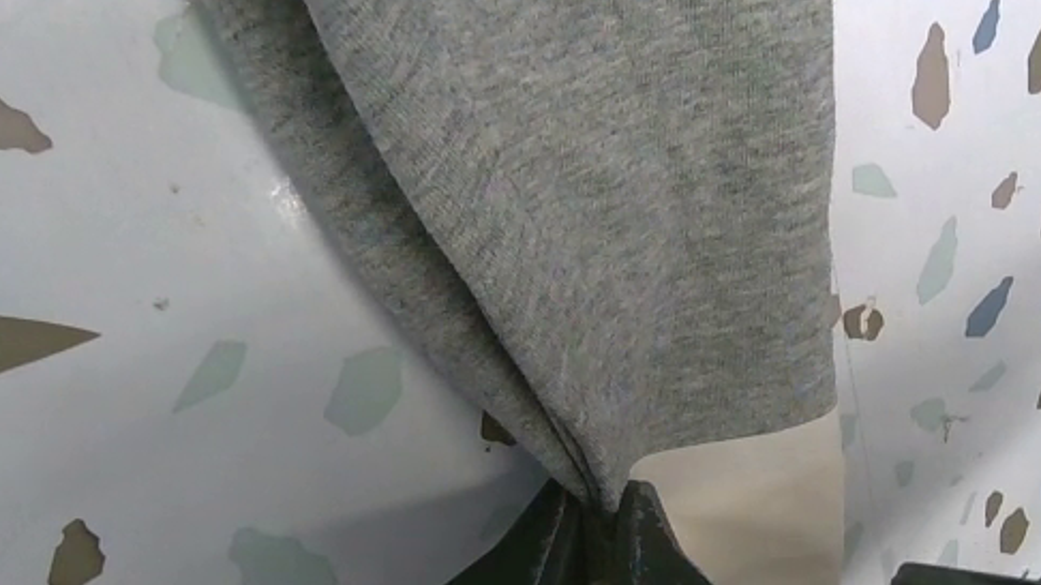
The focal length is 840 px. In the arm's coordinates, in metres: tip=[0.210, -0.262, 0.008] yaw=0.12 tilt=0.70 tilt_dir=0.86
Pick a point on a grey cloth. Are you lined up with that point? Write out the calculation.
Grey cloth: pixel (534, 58)
Going straight down, the gripper lands at: (582, 478)
Gap right in the image ≈ -0.009 m
Gap up in the image ≈ 0.073 m
Image right, in the arm's axes = (cos(yaw), sin(yaw)) = (cos(0.12), sin(0.12)) = (0.993, 0.120)
Image up, in the arm's axes = (-sin(yaw), cos(yaw)) = (-0.120, 0.993)
Move = gap right × image right + gap up × image up = -0.009 × (0.993, 0.120) + 0.073 × (-0.120, 0.993) = (-0.018, 0.071) m
Target = tip + move = (0.210, -0.262) + (-0.018, 0.071) = (0.192, -0.191) m
Length of the move = √((-0.018)² + 0.071²) = 0.073 m
Lined up (within 0.02 m)? 0.073 ≥ 0.02, so no
